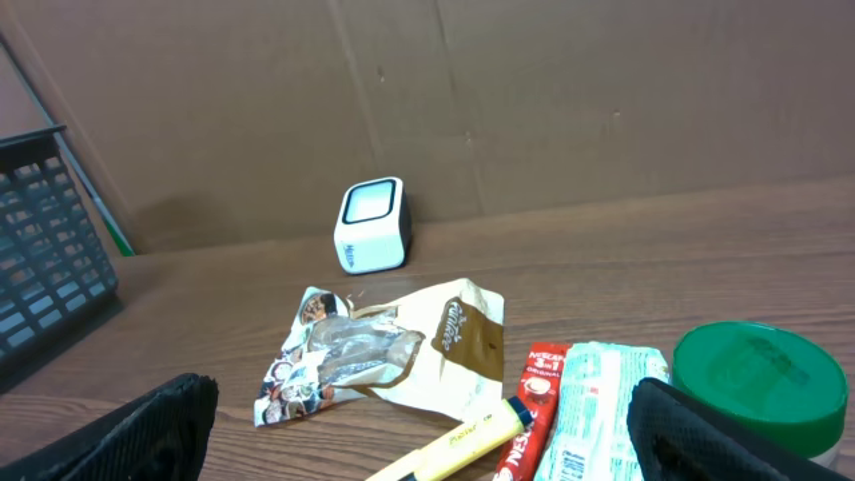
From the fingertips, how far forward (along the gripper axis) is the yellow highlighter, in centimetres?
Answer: 11.7
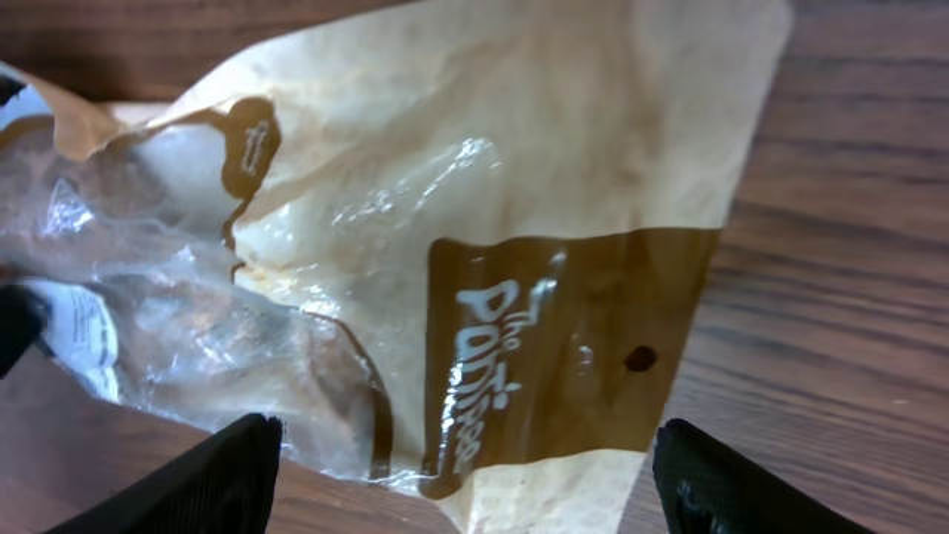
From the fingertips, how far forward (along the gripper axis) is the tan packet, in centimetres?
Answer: 4.1
